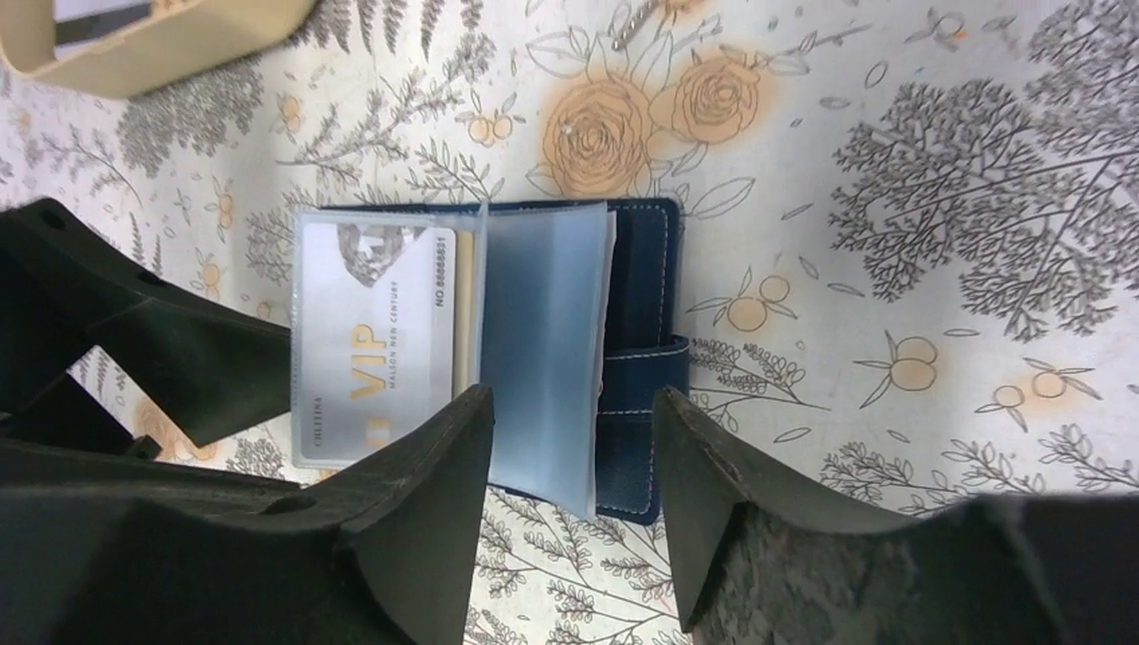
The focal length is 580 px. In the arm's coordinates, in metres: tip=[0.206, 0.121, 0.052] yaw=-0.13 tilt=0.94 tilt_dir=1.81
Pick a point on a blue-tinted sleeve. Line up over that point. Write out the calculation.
Blue-tinted sleeve: at (544, 343)
Spot straight below the gripper: (626, 384)
Gap right in the image: about -0.026 m
Gap up in the image: about 0.013 m
Image right, in the arm's axes = (cos(yaw), sin(yaw)) = (cos(-0.13), sin(-0.13)) = (0.992, -0.130)
Image up, in the arm's axes = (-sin(yaw), cos(yaw)) = (0.130, 0.992)
Move = gap right * image right + gap up * image up = -0.026 * (0.992, -0.130) + 0.013 * (0.130, 0.992) = (-0.024, 0.016) m
Target = tip + move = (0.206, 0.121) + (-0.024, 0.016) = (0.182, 0.137) m
Distance to move = sqrt((-0.024)^2 + 0.016^2) = 0.029 m
Lined up before the move (within 0.02 m)? 0.029 >= 0.02, so no
